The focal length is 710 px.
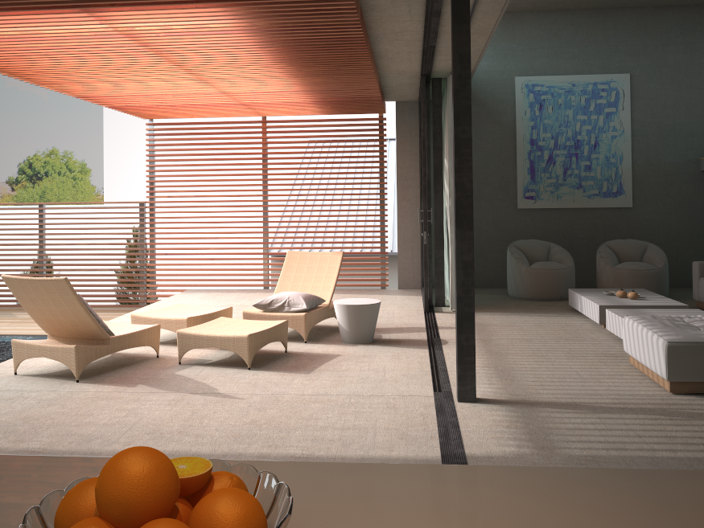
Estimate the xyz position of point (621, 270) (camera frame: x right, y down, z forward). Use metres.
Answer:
(3.58, 0.08, 9.54)

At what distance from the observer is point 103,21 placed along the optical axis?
17.4 feet

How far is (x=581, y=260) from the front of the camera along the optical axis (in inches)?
434

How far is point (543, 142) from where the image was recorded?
35.7 ft

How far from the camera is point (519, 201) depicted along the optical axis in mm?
11001

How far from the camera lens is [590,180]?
1089 centimetres

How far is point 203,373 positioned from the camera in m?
5.87

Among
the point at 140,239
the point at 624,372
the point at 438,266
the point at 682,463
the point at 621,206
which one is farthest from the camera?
the point at 140,239

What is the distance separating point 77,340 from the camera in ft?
19.8

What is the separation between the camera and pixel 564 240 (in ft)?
36.2

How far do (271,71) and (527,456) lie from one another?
504 cm

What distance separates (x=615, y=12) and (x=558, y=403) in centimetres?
800

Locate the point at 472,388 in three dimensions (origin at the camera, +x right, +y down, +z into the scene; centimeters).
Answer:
(81, 83, 488)

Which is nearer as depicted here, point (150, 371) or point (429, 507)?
point (429, 507)

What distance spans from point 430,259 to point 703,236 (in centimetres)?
462

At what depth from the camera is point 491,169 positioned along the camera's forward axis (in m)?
11.0

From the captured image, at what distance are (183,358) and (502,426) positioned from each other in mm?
3143

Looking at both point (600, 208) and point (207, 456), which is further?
point (600, 208)

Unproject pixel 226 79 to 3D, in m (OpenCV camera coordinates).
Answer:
(-1.42, -2.08, 7.84)

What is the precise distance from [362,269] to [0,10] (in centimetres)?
725

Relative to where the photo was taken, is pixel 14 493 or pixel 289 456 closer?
pixel 14 493

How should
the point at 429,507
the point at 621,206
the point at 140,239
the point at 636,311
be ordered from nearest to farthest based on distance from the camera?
the point at 429,507
the point at 636,311
the point at 621,206
the point at 140,239

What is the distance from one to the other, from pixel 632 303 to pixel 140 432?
5377 mm
